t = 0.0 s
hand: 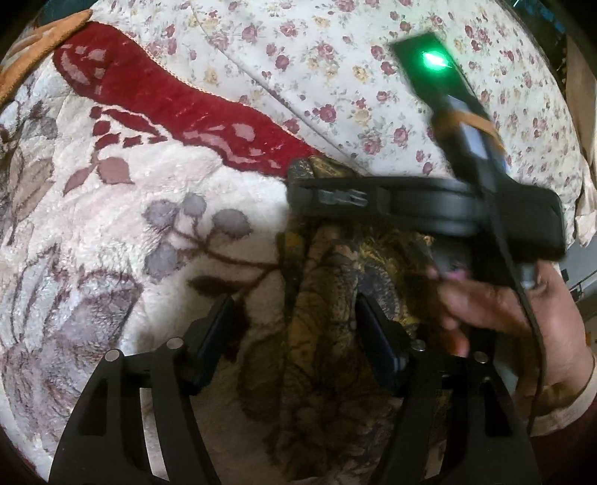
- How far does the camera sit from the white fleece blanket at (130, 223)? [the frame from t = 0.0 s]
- 11.1 centimeters.
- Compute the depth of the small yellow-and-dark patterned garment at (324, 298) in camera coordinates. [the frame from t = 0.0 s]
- 10.7 centimeters.
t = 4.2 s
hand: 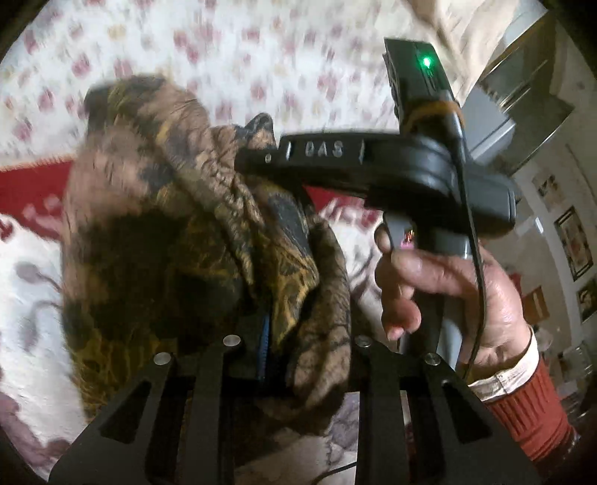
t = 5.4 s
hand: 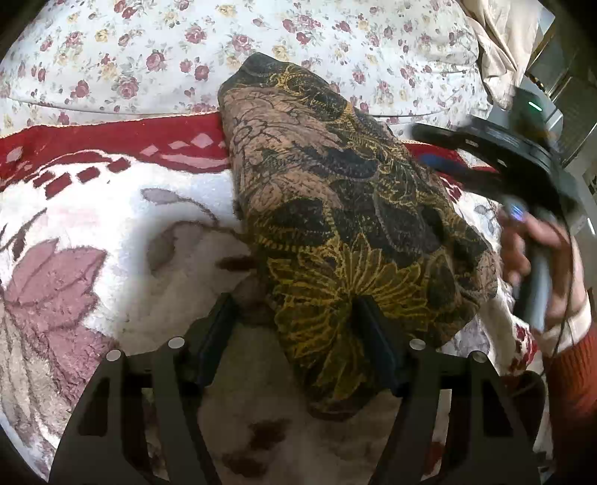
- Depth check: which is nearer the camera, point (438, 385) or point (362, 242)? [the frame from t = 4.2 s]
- Point (438, 385).
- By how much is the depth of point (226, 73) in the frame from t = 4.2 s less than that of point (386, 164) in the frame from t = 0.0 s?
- 6.3 centimeters.
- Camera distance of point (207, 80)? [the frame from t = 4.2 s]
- 23.3 centimeters.
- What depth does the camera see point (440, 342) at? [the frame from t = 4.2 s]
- 10.4 centimeters.
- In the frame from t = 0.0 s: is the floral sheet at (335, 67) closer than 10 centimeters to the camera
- No.
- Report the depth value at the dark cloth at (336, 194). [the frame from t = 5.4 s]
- 12.4 centimeters.
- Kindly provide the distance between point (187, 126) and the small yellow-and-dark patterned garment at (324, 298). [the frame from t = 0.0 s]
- 23.0 centimeters.
